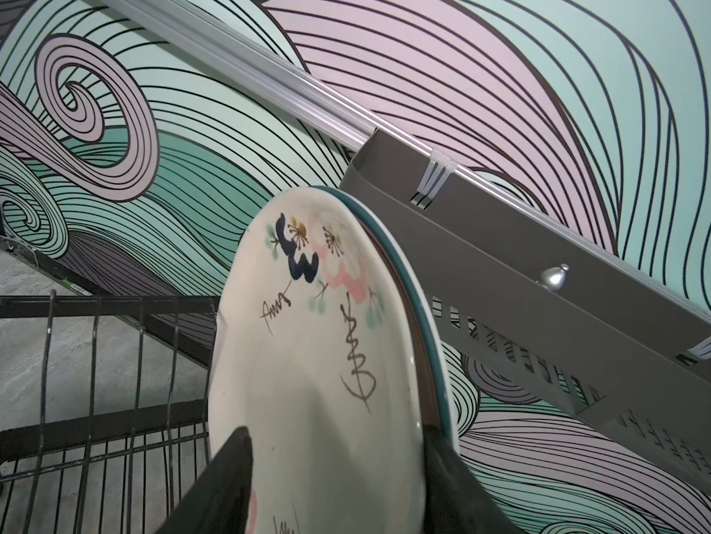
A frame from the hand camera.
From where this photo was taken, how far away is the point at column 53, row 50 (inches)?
12.5
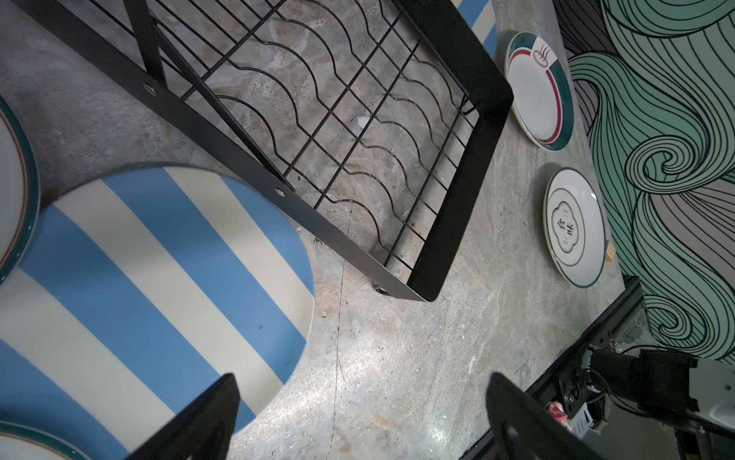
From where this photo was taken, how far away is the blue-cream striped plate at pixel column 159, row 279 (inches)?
7.7
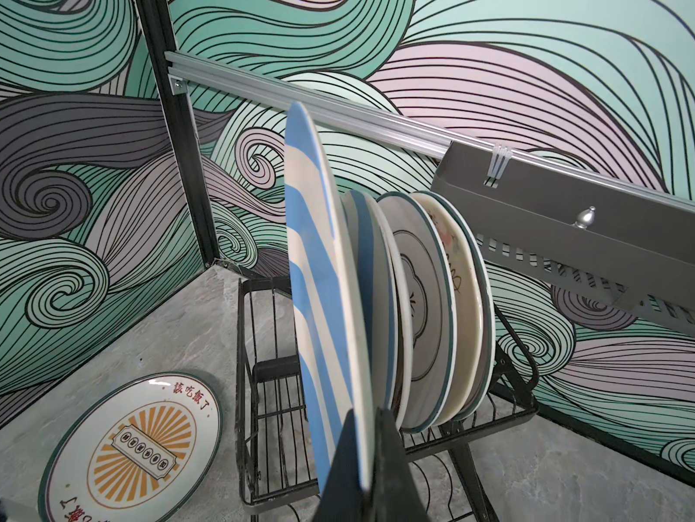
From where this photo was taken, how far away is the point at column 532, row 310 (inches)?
18.6
